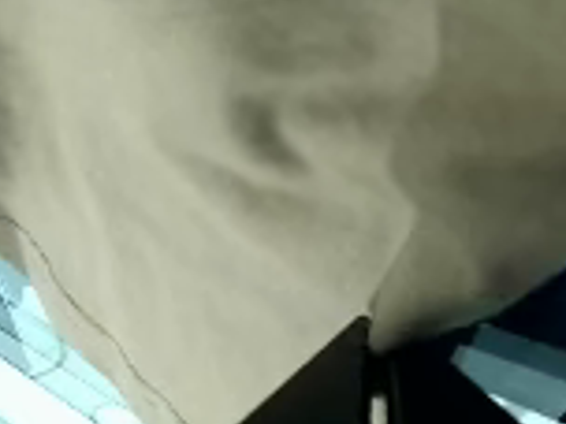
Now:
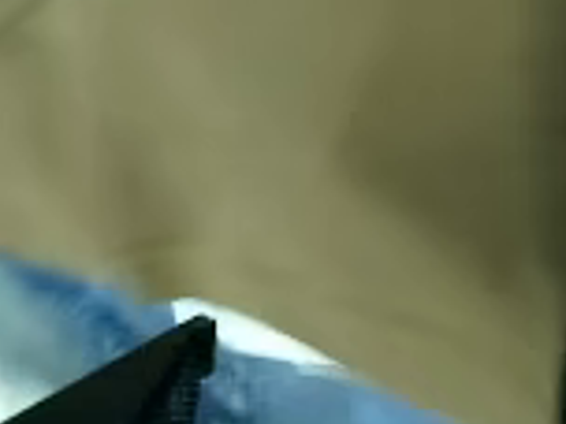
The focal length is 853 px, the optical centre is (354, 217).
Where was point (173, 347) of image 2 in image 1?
on the gripper
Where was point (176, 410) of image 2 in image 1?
on the gripper
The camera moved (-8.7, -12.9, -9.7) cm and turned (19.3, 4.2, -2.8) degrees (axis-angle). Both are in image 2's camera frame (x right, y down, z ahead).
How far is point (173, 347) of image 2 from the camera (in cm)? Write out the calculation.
Same point in image 1: it moves with the camera, so can't triangulate
Depth by eye ~ 14.7 cm
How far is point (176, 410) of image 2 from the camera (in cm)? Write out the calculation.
Same point in image 1: it moves with the camera, so can't triangulate
Depth by eye ~ 14.5 cm
